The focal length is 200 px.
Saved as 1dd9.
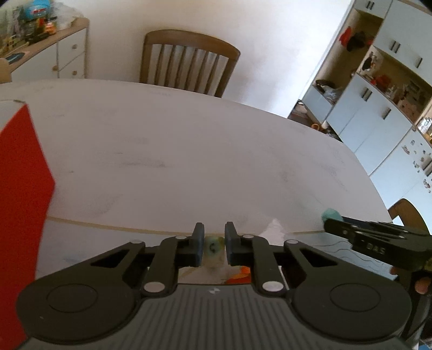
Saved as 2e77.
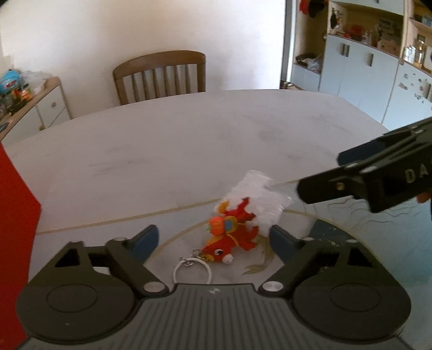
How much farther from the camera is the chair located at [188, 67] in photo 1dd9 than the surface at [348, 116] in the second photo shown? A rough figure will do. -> 52cm
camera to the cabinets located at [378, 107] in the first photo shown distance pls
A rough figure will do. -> about 144cm
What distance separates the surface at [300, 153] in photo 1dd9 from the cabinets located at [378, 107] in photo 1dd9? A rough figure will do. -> about 197cm
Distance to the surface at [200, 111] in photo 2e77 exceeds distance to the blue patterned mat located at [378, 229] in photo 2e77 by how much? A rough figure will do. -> about 18cm
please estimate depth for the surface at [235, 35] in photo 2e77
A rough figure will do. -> about 86cm
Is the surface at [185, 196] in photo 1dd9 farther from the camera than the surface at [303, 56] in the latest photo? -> nope
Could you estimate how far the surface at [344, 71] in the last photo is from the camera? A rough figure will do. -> about 158cm
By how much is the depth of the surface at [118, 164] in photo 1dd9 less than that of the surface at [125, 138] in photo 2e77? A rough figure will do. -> 6cm
